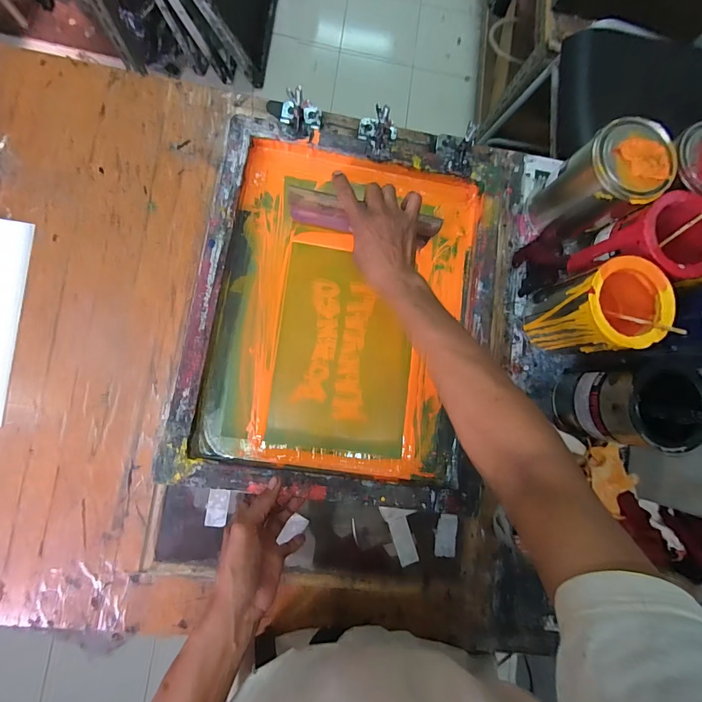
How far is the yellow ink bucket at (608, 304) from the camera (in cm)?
51.5
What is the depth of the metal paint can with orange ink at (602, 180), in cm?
52.4
